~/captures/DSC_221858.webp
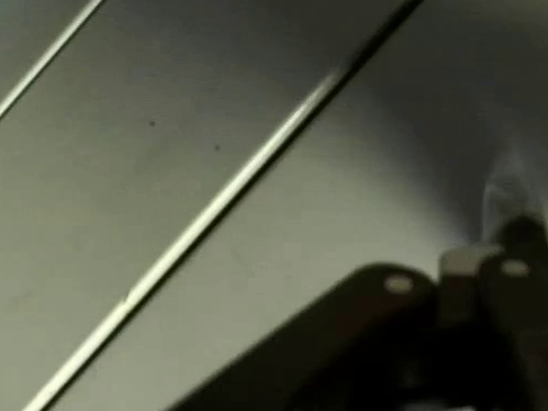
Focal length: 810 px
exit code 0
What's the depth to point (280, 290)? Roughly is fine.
about 21 cm
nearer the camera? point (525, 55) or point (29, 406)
point (525, 55)
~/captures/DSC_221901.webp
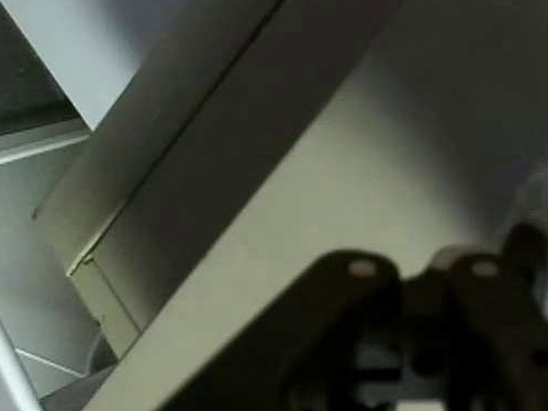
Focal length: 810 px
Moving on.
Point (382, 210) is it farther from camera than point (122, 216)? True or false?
false
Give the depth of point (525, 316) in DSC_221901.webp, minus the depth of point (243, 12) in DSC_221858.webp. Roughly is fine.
-13 cm
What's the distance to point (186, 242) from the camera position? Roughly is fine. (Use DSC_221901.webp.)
about 32 cm
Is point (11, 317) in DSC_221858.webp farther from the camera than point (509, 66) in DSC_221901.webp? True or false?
true
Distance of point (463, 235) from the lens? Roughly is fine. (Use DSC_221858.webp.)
about 19 cm
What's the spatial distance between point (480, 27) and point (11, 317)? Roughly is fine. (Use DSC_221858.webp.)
about 15 cm
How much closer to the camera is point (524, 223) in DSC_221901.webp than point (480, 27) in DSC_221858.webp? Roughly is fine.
5 cm
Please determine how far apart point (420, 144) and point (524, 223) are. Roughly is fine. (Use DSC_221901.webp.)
about 7 cm
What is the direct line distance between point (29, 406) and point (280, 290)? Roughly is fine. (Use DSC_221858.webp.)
about 7 cm
